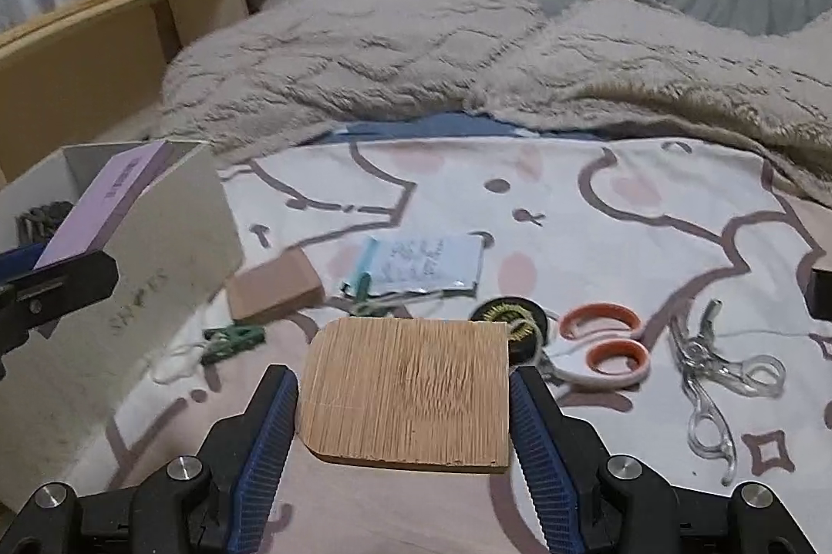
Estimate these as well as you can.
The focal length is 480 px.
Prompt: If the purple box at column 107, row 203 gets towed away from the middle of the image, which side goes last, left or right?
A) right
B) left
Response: A) right

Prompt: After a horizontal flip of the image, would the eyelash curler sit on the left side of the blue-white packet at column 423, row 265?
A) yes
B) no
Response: A) yes

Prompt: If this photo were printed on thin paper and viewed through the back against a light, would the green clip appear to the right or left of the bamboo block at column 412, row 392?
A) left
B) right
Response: B) right

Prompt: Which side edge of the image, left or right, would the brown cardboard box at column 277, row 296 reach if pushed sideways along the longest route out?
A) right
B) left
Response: A) right

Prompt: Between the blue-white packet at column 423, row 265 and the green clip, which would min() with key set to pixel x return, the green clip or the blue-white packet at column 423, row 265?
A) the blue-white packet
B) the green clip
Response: B) the green clip

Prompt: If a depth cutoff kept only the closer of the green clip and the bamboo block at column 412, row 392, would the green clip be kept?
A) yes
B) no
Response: B) no

